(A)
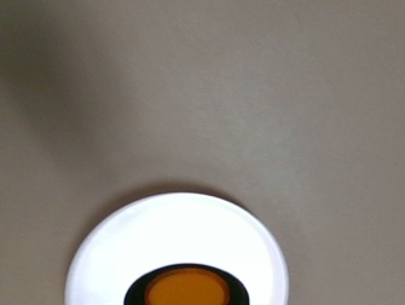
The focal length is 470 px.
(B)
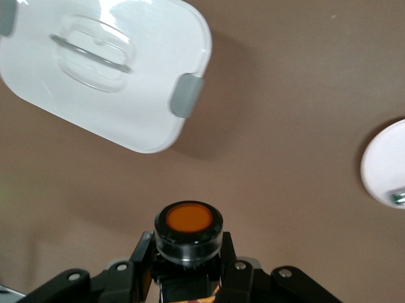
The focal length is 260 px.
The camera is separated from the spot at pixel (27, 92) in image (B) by 43 cm.
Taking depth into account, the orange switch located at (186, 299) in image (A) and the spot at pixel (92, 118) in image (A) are 26 cm apart.
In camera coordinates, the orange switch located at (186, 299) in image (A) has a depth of 13 cm.
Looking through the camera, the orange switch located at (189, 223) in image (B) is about 13 cm away.
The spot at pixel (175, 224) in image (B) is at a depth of 13 cm.
